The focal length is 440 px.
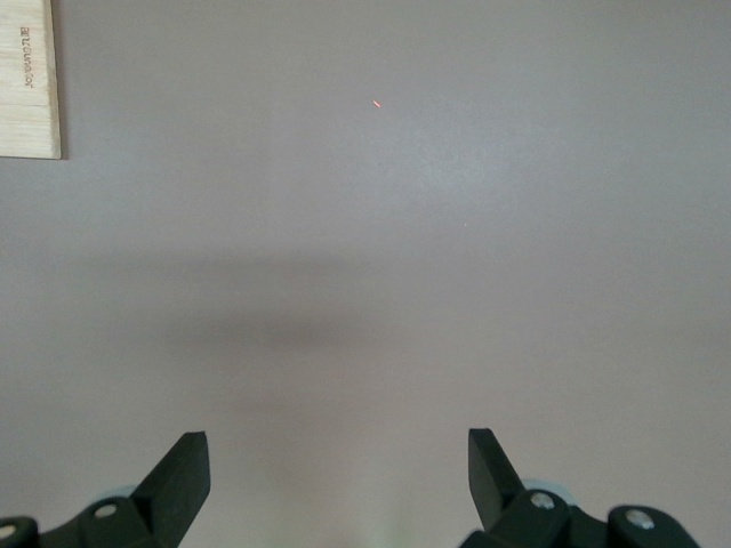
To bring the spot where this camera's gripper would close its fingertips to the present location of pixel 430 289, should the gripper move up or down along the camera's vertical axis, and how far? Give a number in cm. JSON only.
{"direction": "up", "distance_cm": 4.1}

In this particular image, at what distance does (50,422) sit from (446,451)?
0.584 meters

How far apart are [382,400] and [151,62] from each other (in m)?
0.547

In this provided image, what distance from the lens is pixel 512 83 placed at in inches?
22.22

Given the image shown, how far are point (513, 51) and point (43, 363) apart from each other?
0.771 m

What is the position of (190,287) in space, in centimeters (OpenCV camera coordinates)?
(-24.6, 1.6, 60.9)

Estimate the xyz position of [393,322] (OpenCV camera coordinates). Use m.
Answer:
(0.035, 0.065, 0.619)

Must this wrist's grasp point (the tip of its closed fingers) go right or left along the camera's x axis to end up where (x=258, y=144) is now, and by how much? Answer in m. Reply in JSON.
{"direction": "left", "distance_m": 0.132}

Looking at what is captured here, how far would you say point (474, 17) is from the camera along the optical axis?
1.806 ft

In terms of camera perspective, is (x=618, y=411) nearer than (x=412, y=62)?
No

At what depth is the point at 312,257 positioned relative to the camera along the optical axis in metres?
0.603

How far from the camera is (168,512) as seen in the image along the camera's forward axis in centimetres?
12.0

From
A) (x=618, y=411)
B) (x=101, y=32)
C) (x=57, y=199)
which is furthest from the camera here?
(x=618, y=411)

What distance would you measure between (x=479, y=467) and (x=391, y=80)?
1.715ft

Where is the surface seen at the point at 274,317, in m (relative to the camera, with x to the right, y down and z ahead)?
(-0.131, 0.059, 0.617)

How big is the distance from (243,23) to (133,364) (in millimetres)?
486

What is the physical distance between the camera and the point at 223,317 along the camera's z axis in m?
0.616

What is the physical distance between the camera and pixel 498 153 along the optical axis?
0.579 meters

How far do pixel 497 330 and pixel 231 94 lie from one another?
1.566 ft

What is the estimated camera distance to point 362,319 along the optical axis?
61.8cm

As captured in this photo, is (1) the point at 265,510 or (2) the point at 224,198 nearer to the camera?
(2) the point at 224,198

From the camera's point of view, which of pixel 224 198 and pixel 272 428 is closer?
pixel 224 198

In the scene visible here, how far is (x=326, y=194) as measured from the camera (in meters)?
0.588

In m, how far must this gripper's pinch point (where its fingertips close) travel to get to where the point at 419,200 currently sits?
0.462

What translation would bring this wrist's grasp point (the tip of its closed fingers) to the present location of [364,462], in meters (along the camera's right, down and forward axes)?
(0.006, 0.219, 0.492)

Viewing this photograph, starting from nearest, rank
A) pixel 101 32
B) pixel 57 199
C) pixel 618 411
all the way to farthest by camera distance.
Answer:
pixel 101 32, pixel 57 199, pixel 618 411

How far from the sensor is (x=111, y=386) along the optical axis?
0.634m
